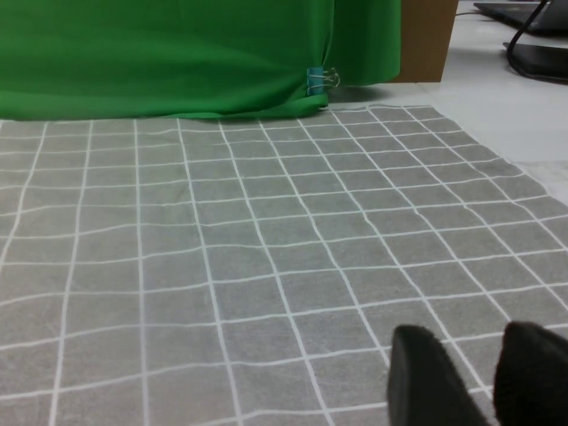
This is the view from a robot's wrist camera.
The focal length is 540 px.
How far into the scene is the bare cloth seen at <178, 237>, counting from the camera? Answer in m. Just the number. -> 0.40
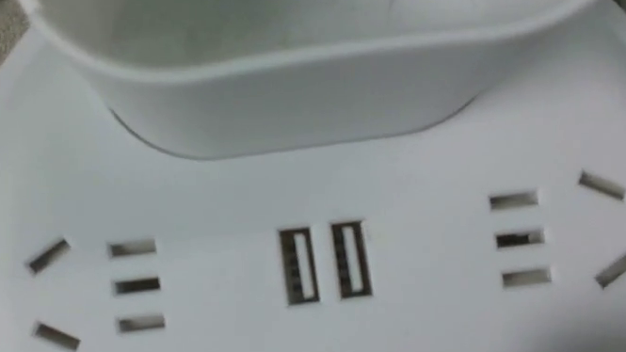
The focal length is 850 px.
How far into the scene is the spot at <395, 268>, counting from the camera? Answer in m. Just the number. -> 0.14
